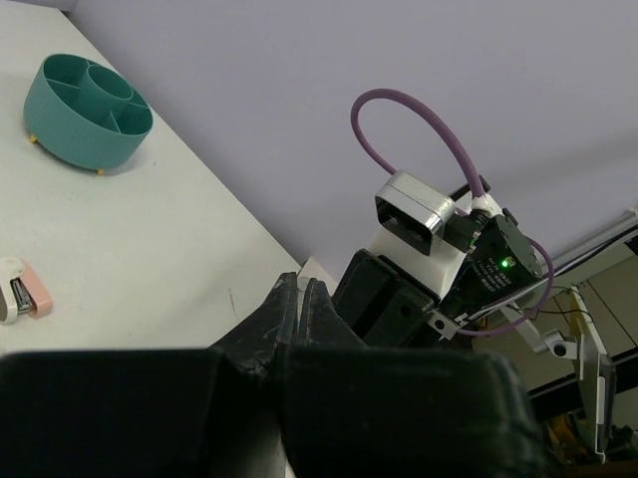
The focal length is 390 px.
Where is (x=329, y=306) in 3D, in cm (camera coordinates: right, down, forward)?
(0.3, 1.8, 11.1)

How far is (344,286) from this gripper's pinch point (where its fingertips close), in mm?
109

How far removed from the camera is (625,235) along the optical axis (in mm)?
663

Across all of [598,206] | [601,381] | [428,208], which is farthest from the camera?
[598,206]

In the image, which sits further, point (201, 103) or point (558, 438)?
point (558, 438)

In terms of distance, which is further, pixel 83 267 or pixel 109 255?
pixel 109 255

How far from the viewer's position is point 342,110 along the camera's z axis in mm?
732

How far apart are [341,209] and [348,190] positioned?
44 millimetres

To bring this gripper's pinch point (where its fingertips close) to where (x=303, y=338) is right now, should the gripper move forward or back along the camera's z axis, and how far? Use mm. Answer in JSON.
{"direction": "back", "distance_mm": 62}

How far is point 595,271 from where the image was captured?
10.883ft

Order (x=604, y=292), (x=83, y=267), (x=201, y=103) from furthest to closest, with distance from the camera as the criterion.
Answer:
(x=604, y=292)
(x=201, y=103)
(x=83, y=267)

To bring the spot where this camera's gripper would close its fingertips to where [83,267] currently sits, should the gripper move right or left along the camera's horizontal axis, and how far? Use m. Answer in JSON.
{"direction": "left", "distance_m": 0.282}

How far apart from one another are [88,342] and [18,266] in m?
0.105

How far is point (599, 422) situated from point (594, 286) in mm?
3211

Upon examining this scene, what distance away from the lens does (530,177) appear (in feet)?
2.275

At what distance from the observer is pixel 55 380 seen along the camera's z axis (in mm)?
33

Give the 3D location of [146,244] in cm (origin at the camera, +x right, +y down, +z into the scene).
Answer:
(-25.1, 0.3, 56.6)

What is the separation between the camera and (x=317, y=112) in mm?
745

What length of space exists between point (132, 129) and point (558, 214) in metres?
0.737

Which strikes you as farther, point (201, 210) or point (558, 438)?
point (558, 438)

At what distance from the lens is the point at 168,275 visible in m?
0.564

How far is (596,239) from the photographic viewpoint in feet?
2.238

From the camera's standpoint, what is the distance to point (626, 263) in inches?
125.60

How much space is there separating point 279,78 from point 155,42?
267mm

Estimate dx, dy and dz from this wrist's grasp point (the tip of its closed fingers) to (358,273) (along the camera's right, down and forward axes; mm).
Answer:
(31, 3, 97)

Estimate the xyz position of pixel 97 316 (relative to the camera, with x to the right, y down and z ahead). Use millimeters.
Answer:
(-257, 85, 451)

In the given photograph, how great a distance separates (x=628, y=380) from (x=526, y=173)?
2.487m
